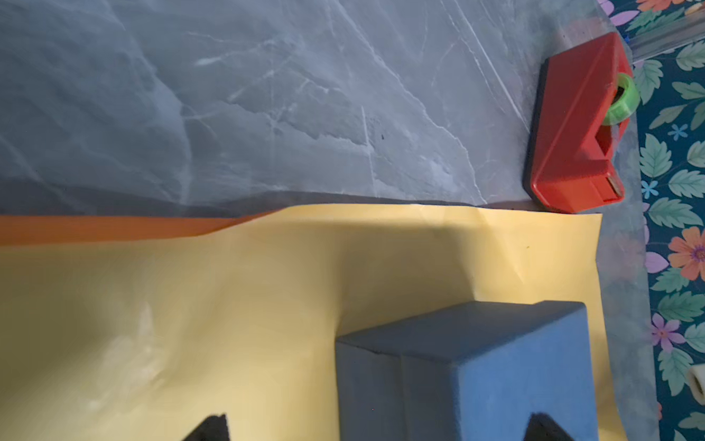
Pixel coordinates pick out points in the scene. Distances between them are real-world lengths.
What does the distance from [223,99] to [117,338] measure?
9.5 centimetres

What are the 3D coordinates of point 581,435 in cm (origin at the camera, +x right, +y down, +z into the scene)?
(12.6, 11.0, 18.0)

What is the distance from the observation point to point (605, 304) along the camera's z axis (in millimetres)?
425

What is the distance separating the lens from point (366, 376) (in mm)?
161

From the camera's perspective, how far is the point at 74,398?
0.389ft

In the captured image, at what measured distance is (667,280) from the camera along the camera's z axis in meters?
0.60

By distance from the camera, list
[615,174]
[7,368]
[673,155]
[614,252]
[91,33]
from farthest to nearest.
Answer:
[673,155] > [614,252] > [615,174] > [91,33] > [7,368]

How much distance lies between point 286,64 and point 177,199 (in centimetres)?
8.1

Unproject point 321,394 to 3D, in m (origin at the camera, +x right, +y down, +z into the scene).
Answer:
(-0.015, 0.079, 0.170)

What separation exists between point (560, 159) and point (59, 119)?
12.98 inches

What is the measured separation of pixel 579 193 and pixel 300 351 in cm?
27.0

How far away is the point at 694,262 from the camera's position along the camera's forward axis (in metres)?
0.57

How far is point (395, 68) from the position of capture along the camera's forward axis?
0.23m

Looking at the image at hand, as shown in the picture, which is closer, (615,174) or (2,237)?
(2,237)

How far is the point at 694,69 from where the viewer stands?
59.5cm

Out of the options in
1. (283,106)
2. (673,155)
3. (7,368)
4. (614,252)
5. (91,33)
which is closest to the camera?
(7,368)

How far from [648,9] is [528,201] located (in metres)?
0.53

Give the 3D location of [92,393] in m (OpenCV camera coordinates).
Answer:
(-0.085, 0.053, 0.121)

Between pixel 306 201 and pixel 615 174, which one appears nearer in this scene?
pixel 306 201

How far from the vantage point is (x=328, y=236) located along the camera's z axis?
0.599 feet

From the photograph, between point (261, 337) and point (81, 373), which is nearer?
point (81, 373)

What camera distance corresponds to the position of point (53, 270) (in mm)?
120

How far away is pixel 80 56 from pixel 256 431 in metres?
0.15
